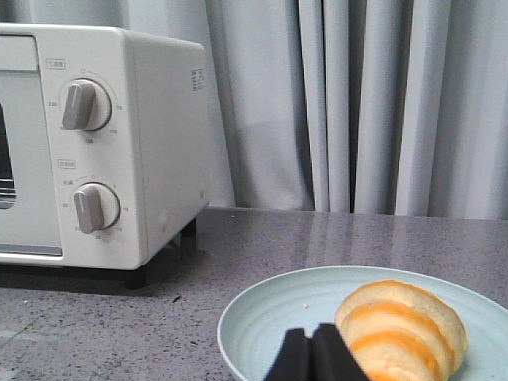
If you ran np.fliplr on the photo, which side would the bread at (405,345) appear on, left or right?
left

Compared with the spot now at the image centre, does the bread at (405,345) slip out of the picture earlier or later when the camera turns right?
later

